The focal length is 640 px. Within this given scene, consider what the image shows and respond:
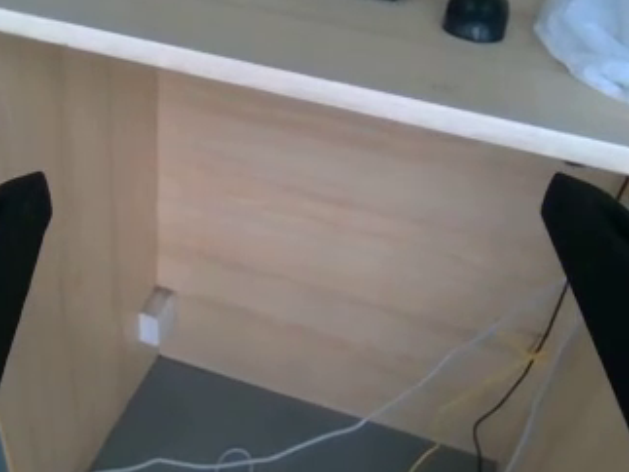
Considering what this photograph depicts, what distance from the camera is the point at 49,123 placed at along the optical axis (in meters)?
0.751

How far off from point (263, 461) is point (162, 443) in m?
0.206

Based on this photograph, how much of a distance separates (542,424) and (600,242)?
3.646ft

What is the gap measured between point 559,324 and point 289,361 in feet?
1.745

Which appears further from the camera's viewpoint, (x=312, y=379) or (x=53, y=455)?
(x=312, y=379)

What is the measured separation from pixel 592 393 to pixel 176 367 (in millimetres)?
837

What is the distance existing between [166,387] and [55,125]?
0.762 m

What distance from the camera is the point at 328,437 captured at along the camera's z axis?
1.325 m

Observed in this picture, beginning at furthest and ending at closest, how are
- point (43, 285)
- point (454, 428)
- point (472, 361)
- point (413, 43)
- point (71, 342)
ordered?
point (454, 428) > point (472, 361) > point (71, 342) > point (43, 285) > point (413, 43)

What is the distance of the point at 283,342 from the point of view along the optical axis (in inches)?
52.04

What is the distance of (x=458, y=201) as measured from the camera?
3.405 ft

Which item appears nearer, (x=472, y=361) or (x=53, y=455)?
(x=53, y=455)

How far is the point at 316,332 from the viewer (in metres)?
1.284

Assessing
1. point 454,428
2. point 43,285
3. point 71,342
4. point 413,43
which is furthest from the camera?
point 454,428

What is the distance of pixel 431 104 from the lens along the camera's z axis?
0.437 meters

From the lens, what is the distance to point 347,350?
129.1 cm

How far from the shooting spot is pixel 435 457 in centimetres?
132.9

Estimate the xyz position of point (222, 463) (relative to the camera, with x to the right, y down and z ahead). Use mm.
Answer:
(-180, 449, 1269)

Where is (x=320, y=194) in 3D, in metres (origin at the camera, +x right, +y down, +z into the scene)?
(0.010, -0.068, 1.084)

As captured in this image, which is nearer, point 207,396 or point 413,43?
point 413,43

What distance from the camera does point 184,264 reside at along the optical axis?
1246mm

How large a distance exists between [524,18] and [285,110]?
0.458 metres

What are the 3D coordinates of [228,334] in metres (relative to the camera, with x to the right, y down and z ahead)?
(-0.179, 0.209, 1.346)
